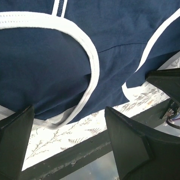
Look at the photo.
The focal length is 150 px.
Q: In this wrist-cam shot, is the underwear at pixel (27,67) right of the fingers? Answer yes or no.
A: No.
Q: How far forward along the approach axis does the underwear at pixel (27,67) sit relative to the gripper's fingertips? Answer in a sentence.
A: The forward distance from the fingertips along the gripper's axis to the underwear at pixel (27,67) is 0.007 m.
